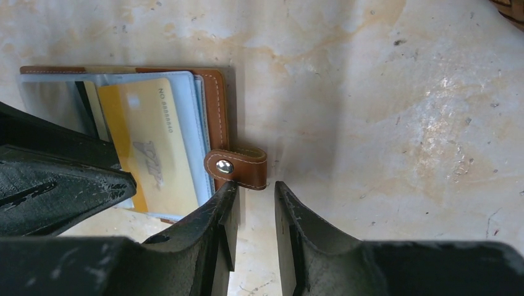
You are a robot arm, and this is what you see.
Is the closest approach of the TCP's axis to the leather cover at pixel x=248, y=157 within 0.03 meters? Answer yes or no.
yes
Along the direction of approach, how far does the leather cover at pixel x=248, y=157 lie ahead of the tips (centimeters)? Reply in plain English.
The axial distance from the jaws to the leather cover at pixel x=248, y=157 is 0.6 centimeters.
